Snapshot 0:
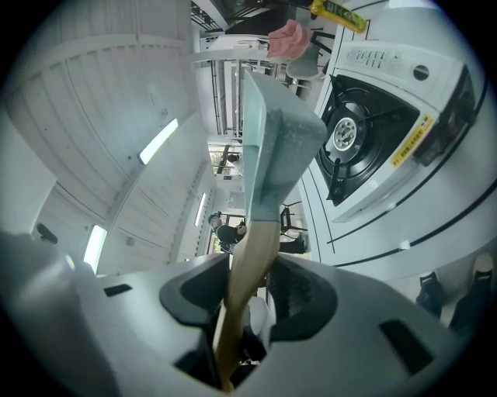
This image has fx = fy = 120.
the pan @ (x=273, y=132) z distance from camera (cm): 6.8
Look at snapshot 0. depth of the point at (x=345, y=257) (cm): 23.9
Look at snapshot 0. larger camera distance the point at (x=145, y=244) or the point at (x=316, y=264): point at (x=145, y=244)
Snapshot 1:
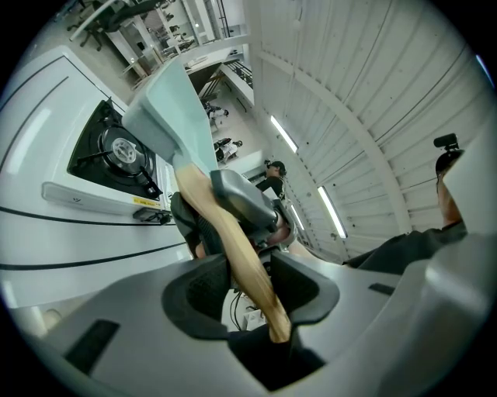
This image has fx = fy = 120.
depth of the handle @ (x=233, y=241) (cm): 7.7
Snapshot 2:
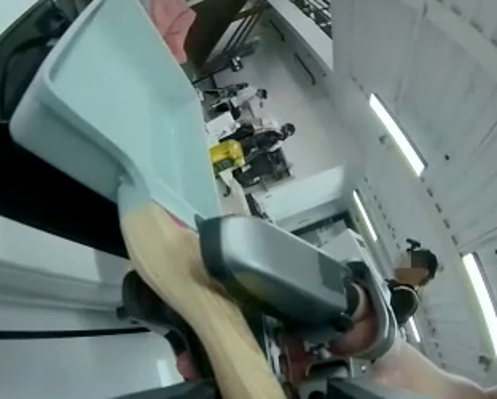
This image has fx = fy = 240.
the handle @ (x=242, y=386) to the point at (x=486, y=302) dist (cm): 278.9
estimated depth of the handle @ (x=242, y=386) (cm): 6.5
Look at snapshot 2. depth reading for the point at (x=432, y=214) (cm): 272.8
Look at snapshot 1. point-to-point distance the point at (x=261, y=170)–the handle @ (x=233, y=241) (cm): 517.5
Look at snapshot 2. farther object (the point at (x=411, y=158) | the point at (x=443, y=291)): point at (x=443, y=291)
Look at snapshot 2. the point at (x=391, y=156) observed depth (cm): 356.4
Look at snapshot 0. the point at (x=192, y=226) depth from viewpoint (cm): 379.9
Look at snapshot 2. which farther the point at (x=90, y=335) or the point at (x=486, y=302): point at (x=486, y=302)
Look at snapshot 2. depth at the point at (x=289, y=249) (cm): 9.6
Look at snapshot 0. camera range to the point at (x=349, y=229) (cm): 24.6
